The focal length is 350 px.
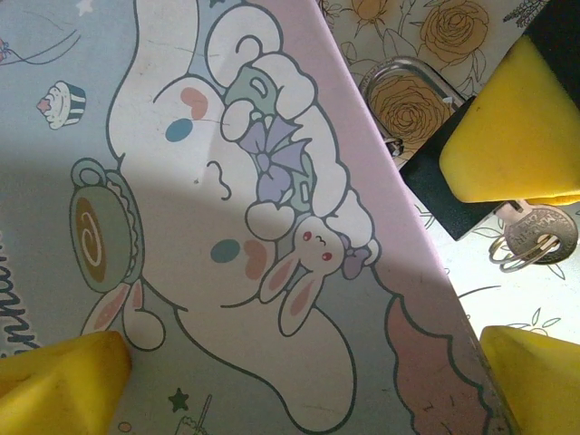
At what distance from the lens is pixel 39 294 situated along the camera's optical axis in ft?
0.325

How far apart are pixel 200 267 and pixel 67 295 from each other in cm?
4.3

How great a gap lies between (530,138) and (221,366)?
0.277ft

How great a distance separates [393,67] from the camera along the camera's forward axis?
15.4cm

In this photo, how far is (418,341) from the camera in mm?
72

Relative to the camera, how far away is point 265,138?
3.32 inches

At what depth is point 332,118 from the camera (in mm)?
80

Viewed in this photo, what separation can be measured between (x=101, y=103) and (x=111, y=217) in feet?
0.108

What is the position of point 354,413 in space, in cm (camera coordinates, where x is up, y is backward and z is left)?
(-4.1, -7.4, -1.3)

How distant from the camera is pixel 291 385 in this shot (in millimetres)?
78

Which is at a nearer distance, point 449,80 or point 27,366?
point 27,366

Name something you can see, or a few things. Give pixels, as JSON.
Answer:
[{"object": "key", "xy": [536, 234]}]

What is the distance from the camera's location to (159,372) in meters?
0.087

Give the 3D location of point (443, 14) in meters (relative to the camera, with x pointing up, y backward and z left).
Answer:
(0.087, -0.150, -0.065)

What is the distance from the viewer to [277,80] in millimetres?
85

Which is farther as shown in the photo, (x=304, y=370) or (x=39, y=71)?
(x=39, y=71)

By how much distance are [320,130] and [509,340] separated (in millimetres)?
64

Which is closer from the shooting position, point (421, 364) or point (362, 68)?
point (421, 364)
